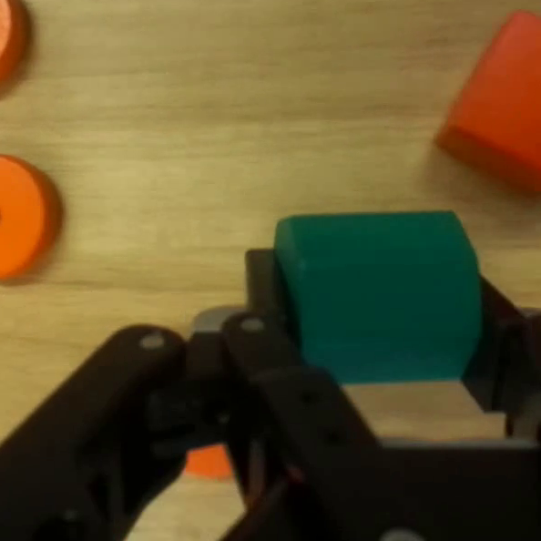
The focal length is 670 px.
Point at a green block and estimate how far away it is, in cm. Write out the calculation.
Pixel: (381, 275)
Endpoints: (290, 300), (479, 294)
Size in the image = sqrt((479 - 290)^2 + (300 - 294)^2) = 189 px
Actual size ≈ 3.8 cm
Depth = focal length * actual size / size in the image = 670 * 3.8 / 189 = 13.5 cm
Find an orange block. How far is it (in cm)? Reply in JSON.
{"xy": [535, 111], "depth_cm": 15.5}
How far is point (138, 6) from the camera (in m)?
0.20
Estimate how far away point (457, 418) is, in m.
0.18
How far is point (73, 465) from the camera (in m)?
0.09
